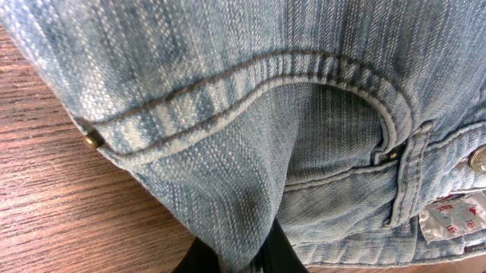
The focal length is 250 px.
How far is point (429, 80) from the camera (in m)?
0.076
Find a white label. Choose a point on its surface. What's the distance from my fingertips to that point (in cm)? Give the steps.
Where the fingertips would meet: pixel (241, 224), depth ~ 9.5 cm
White label: pixel (452, 218), depth ~ 12.7 cm
Forward = object depth - fingertip depth = 12.7 - 9.5 = 3.2 cm
Right of the fingertips ~ 11.0 cm
Down from the fingertips ~ 0.9 cm
Distance = sqrt(forward**2 + right**2 + down**2) = sqrt(3.2**2 + 11.0**2 + 0.9**2) = 11.5 cm
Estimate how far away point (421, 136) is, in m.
0.091
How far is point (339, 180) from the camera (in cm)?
9.3
